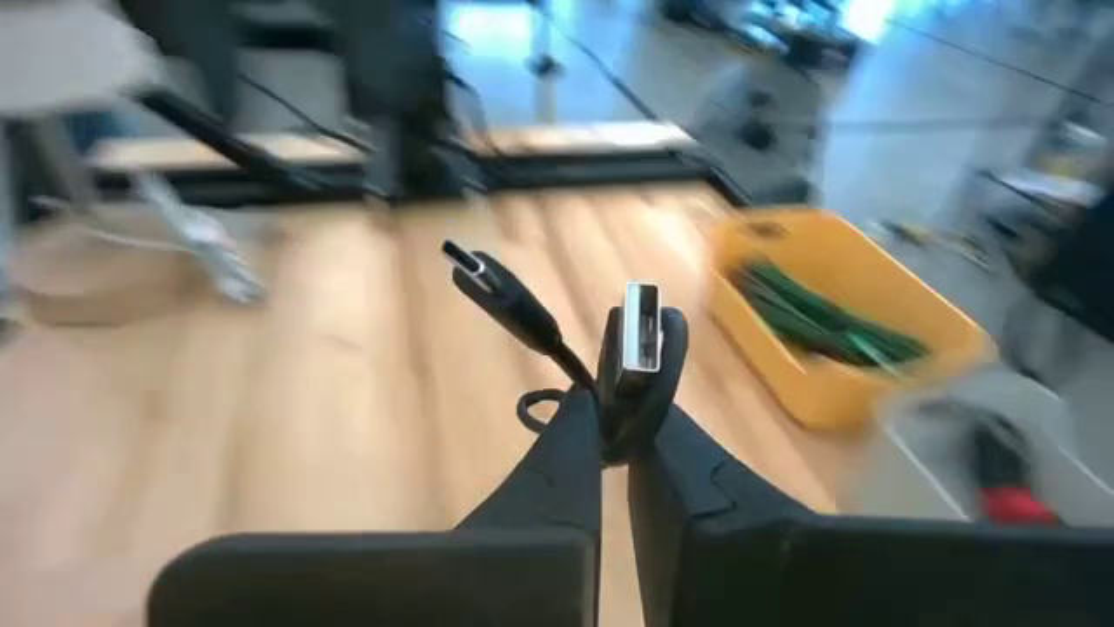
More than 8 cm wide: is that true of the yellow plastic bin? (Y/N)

Y

